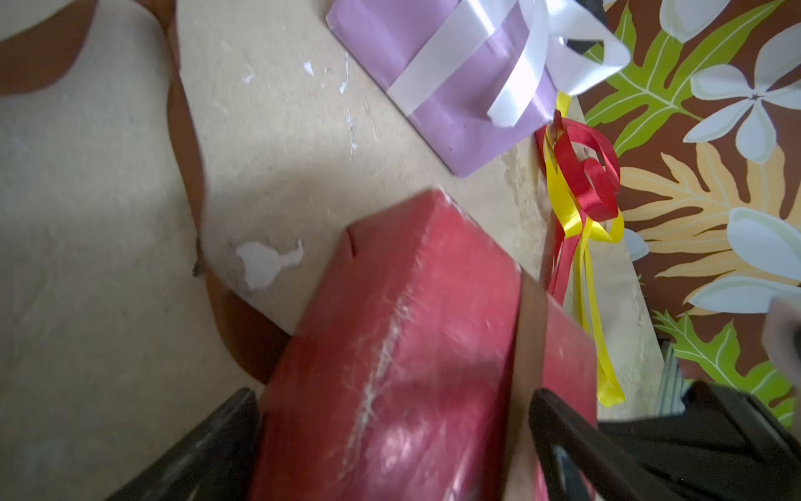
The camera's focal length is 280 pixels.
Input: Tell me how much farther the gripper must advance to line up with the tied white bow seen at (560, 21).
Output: About 14.1 cm
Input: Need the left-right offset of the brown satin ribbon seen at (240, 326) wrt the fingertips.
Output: 6.8 cm left
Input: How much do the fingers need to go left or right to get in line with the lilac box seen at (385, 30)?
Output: 0.8 cm left
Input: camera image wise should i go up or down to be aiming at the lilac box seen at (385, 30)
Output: Up
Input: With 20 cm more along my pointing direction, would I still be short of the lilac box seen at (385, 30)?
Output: No
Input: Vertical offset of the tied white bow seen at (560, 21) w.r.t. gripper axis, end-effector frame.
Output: 12.5 cm up
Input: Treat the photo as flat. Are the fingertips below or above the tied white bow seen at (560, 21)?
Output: Below
